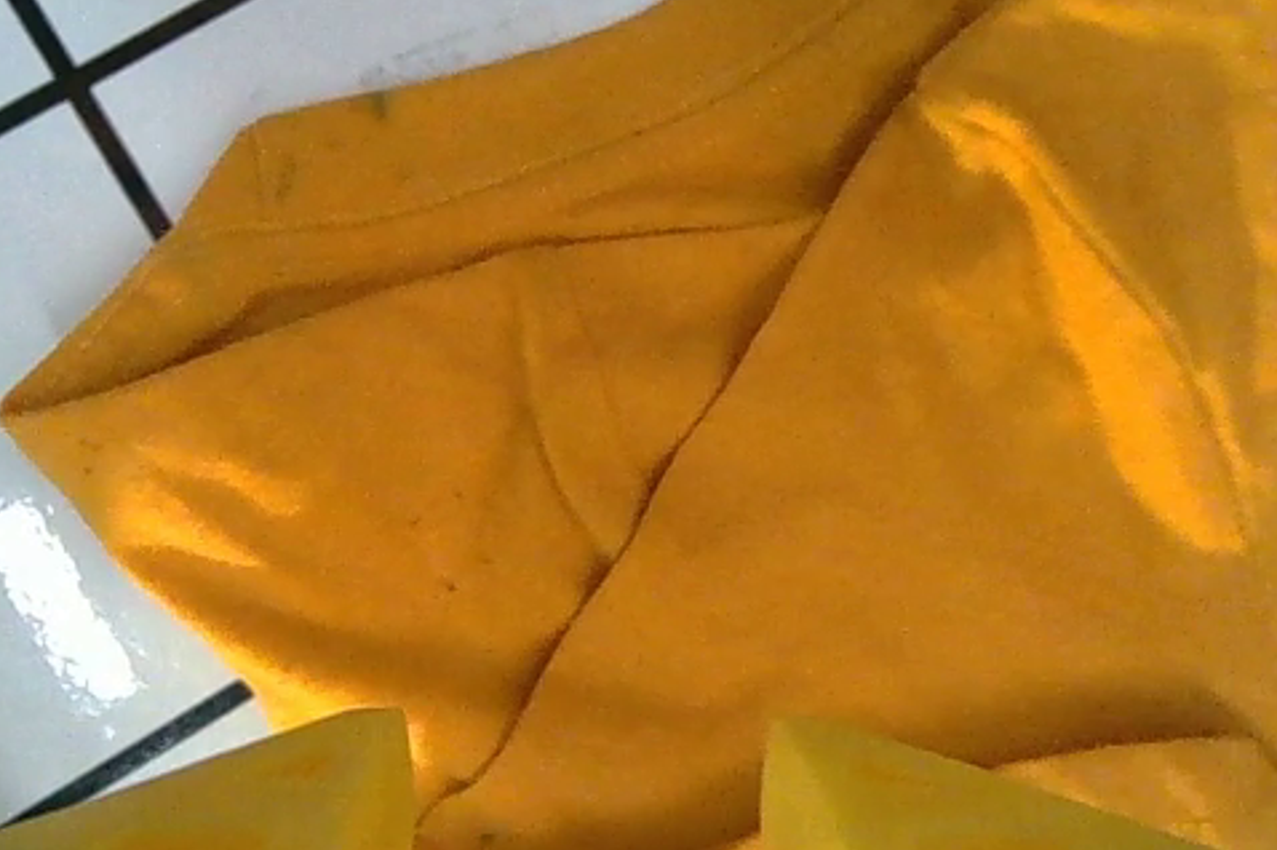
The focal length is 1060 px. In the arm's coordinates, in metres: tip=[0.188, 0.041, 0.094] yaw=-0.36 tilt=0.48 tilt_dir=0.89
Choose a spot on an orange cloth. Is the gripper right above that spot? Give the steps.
Orange cloth: pixel (901, 335)
Spot straight below the gripper: (500, 579)
Offset right in the picture ≈ 0.072 m
Offset up in the picture ≈ 0.041 m
Picture right, in the arm's axes = (cos(yaw), sin(yaw)) = (cos(-0.36), sin(-0.36)) = (0.936, -0.352)
Picture up, in the arm's axes = (-sin(yaw), cos(yaw)) = (0.352, 0.936)
Move = offset right · picture right + offset up · picture up = 0.072 · (0.936, -0.352) + 0.041 · (0.352, 0.936) = (0.082, 0.013) m
Goal = tip + move = (0.188, 0.041) + (0.082, 0.013) = (0.270, 0.054) m
Distance to move = √(0.082² + 0.013²) = 0.083 m
Lined up (within 0.02 m)? 0.083 ≥ 0.02, so no
